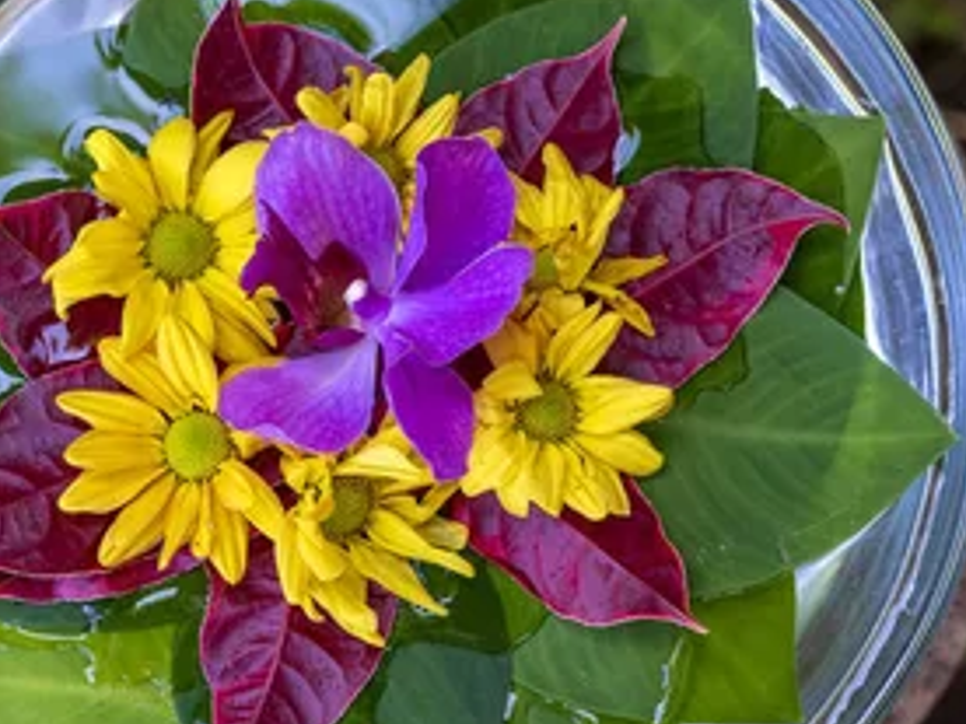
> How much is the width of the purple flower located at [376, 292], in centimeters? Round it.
6 cm
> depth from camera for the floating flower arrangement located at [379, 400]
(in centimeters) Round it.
52 cm
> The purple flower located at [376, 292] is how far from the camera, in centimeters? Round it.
51 cm
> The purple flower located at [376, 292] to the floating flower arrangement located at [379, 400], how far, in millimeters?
22 mm
